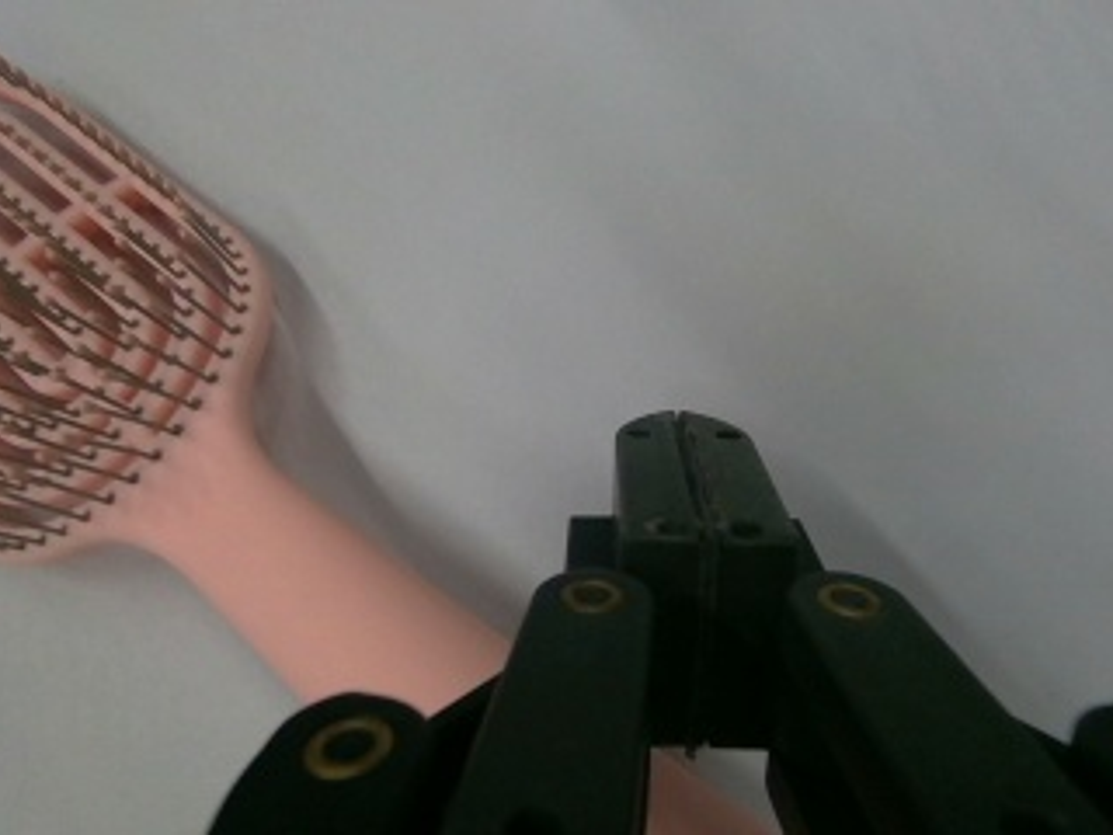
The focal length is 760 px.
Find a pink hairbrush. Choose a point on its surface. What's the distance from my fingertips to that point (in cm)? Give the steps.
Where the fingertips would meet: pixel (660, 461), depth ≈ 11.2 cm
Pink hairbrush: pixel (71, 293), depth ≈ 13.8 cm
Ahead = object depth - fingertip depth = 13.8 - 11.2 = 2.6 cm
Right of the fingertips ≈ -10.6 cm
Down from the fingertips ≈ -2.9 cm
Total distance = √(ahead² + right² + down²) = √(2.6² + (-10.6)² + (-2.9)²) = 11.3 cm
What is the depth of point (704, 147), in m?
0.147
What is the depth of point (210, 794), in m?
0.121
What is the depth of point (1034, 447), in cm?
12.5
